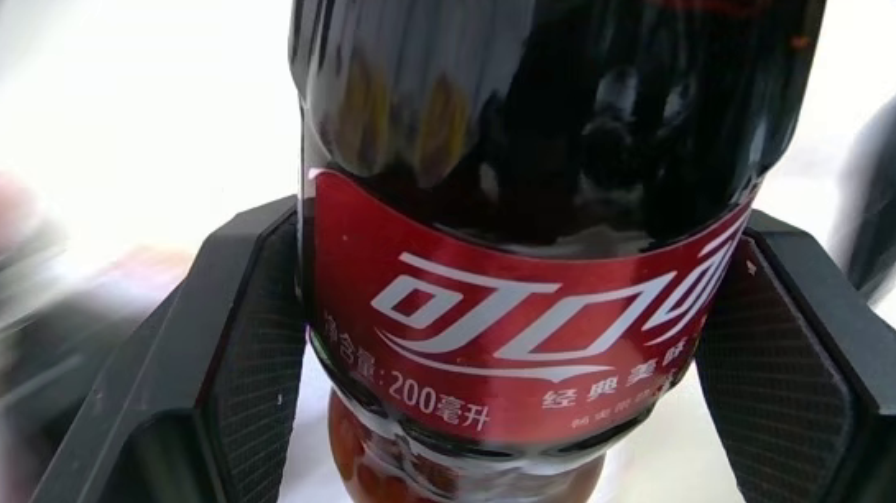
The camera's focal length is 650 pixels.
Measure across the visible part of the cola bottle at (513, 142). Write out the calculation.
Real span: about 4.6 cm
Edges: (302, 114), (761, 177)
Apparent span = sqrt((761 - 302)^2 + (177 - 114)^2) = 463 px
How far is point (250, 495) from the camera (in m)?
0.067
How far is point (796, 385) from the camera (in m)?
0.065
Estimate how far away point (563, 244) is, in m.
0.058
